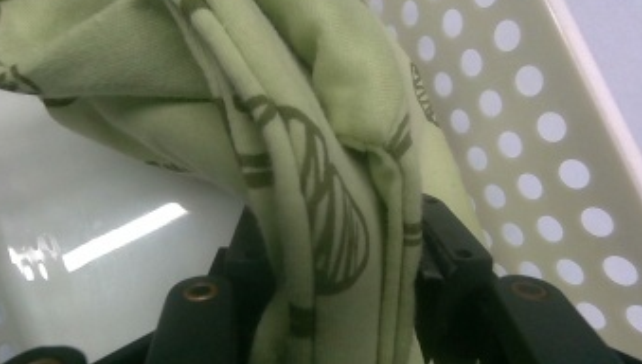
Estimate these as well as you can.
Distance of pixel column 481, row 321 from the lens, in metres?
0.071
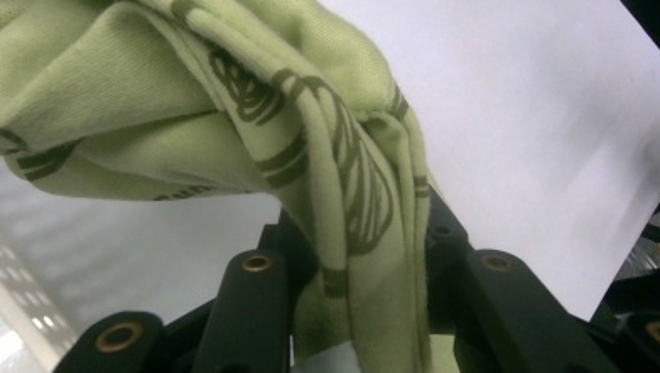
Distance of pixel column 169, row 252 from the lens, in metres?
0.217
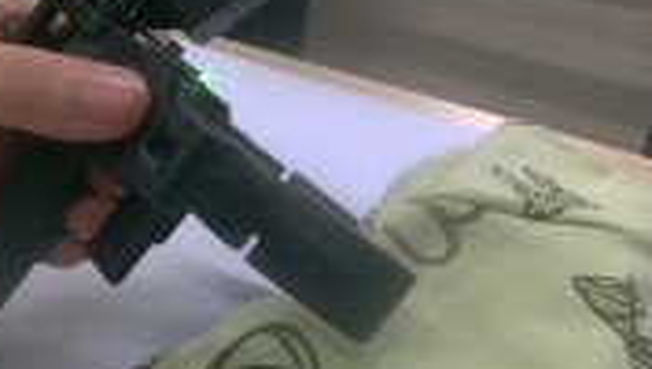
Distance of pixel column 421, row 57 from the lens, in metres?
1.833
